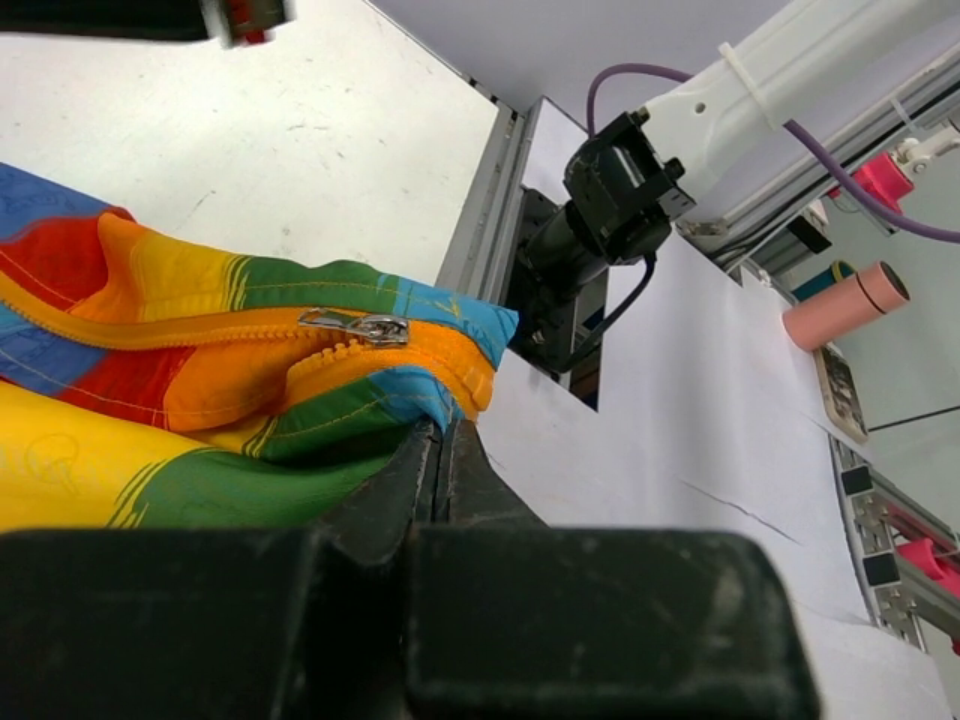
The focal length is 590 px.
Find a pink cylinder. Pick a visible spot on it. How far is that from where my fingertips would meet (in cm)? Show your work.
Where the fingertips would meet: at (447, 432), depth ≈ 14.9 cm
Pink cylinder: at (872, 293), depth ≈ 73.2 cm
Ahead = object depth - fingertip depth = 73.2 - 14.9 = 58.3 cm
Right of the fingertips ≈ 51.2 cm
Down from the fingertips ≈ -10.8 cm
Total distance = sqrt(ahead^2 + right^2 + down^2) = sqrt(58.3^2 + 51.2^2 + (-10.8)^2) = 78.3 cm
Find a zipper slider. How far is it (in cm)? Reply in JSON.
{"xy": [384, 330], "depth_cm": 15.0}
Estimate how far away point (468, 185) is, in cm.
52.6
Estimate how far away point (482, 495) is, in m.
0.094
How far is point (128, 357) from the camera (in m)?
0.242
